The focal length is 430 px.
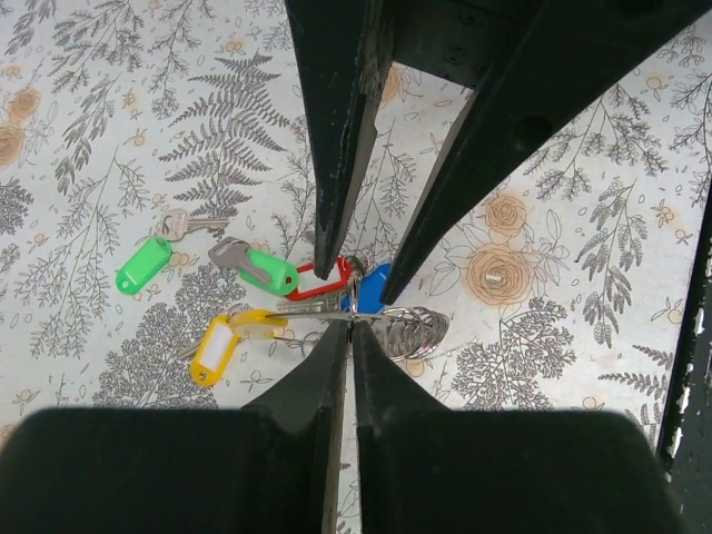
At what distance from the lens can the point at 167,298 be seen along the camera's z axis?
0.987 ft

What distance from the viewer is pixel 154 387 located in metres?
0.286

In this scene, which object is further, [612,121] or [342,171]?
[612,121]

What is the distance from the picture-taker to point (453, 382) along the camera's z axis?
260 mm

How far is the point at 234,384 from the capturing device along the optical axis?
0.915 ft

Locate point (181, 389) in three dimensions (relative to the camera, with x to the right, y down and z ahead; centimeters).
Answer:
(-11.6, 7.7, 28.3)

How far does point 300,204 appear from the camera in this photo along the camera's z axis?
0.304 meters

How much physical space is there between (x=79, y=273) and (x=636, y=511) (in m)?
0.365

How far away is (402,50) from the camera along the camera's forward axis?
138 mm

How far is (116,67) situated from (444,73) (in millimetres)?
338

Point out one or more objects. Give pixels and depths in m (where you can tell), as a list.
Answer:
- blue tag (368, 292): 0.278 m
- red tag (316, 284)
- thin silver keyring (414, 327)
- yellow tag (215, 346): 0.282 m

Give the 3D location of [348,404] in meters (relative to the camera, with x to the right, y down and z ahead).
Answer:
(-0.003, 0.039, 0.128)

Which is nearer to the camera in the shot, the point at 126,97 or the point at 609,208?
the point at 609,208

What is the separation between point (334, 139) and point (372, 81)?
1.7 cm

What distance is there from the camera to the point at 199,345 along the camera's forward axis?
28.7 centimetres

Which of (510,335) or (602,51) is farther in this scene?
(510,335)

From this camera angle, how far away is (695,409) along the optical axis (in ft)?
0.779

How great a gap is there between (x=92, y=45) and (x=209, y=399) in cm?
32.4
